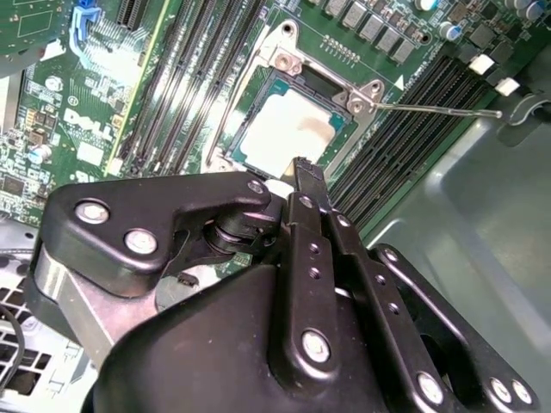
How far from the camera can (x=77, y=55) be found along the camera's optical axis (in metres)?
0.167

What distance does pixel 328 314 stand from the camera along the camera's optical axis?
0.238 ft

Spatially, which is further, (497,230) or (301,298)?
(497,230)

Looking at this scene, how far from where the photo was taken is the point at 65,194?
0.231ft

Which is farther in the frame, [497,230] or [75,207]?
[497,230]

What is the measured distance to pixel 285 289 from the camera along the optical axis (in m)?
0.076

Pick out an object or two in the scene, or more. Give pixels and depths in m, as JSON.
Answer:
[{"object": "cpu", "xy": [288, 129], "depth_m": 0.185}]

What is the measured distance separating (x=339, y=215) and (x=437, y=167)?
112mm

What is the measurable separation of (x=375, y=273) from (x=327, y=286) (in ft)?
0.076

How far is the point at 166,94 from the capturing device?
0.581ft

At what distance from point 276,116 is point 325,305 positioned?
127 mm

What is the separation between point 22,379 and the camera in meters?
0.216

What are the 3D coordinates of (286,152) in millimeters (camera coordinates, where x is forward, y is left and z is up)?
(193, -7, 29)

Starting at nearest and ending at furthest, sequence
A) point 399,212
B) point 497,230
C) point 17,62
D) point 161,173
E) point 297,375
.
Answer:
point 297,375
point 17,62
point 497,230
point 161,173
point 399,212

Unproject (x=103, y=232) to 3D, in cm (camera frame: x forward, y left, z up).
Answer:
(6.7, 3.4, -0.6)

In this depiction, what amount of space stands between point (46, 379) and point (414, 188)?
27.1 cm

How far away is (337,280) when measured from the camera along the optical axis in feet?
0.348

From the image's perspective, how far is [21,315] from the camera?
24.2cm
